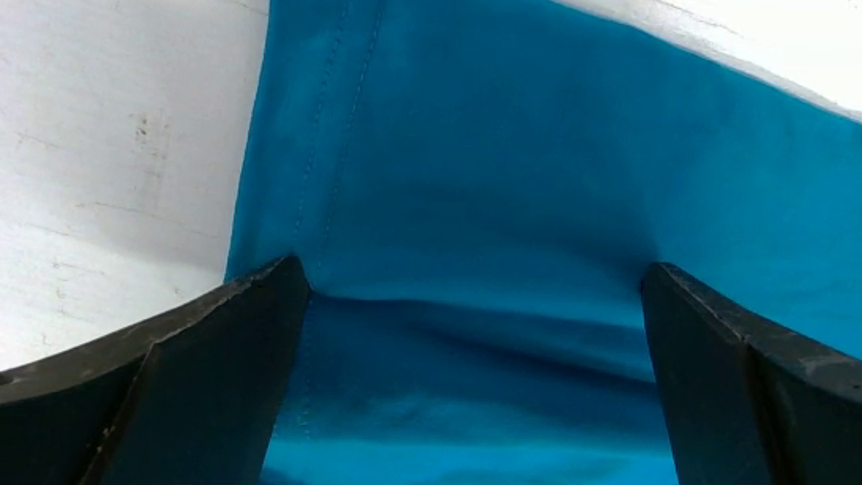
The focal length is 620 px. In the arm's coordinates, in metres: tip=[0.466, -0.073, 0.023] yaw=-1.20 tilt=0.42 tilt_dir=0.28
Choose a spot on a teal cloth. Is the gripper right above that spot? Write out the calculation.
Teal cloth: pixel (479, 155)
Spot straight below the gripper: (470, 274)
Offset right in the picture ≈ 0.002 m
Offset up in the picture ≈ 0.030 m
Picture right, in the arm's axes = (cos(yaw), sin(yaw)) = (cos(-1.20), sin(-1.20)) = (0.362, -0.932)
Picture up, in the arm's axes = (-sin(yaw), cos(yaw)) = (0.932, 0.362)
Move = offset right × picture right + offset up × picture up = 0.002 × (0.362, -0.932) + 0.030 × (0.932, 0.362) = (0.029, 0.009) m
Target = tip + move = (0.466, -0.073) + (0.029, 0.009) = (0.495, -0.064) m
Distance to move = √(0.029² + 0.009²) = 0.030 m
Lined up (within 0.02 m)? 0.030 ≥ 0.02, so no
